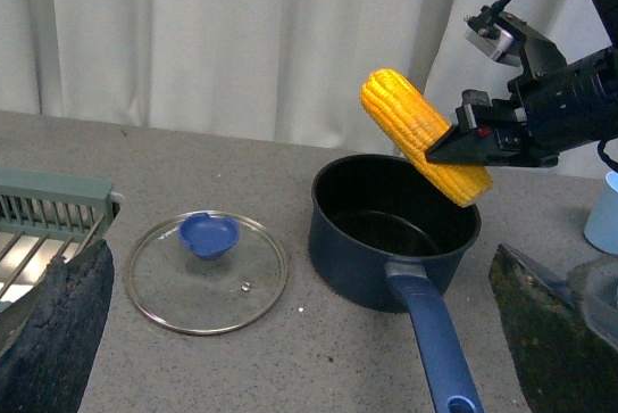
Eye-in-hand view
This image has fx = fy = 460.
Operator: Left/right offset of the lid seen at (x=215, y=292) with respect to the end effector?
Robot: left 5.1 cm
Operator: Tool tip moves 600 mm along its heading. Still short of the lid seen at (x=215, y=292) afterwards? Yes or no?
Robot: no
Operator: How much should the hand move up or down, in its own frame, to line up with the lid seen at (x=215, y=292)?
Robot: down 26.2 cm
